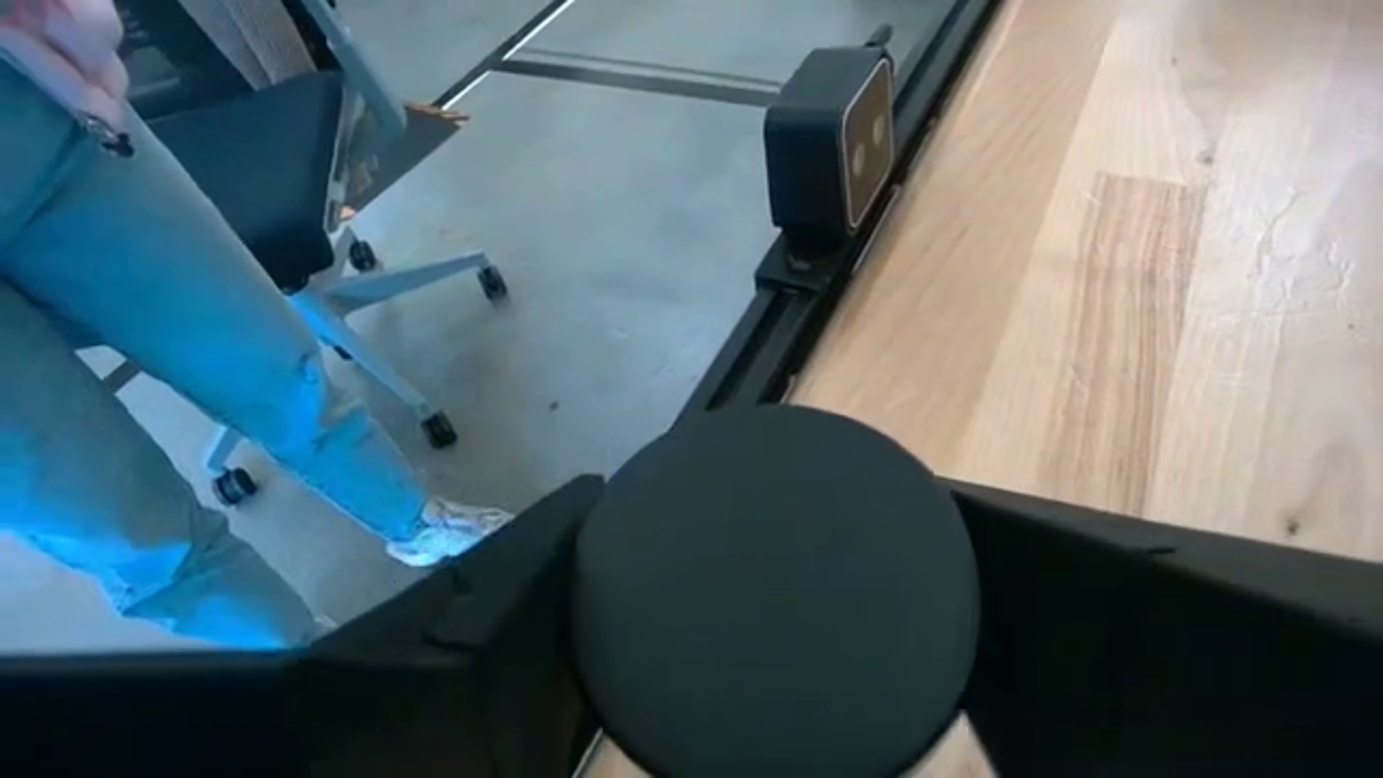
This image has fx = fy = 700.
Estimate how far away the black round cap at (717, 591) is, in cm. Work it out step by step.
Physical span ~ 4.4 cm
Edges: (573, 591), (979, 591)
Span in pixels = 979 - 573 = 406 px
Depth = focal length * physical span / span in pixels = 700 * 4.4 / 406 = 7.6 cm
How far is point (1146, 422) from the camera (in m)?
0.190
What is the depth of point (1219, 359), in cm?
19.8
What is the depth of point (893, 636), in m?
0.073
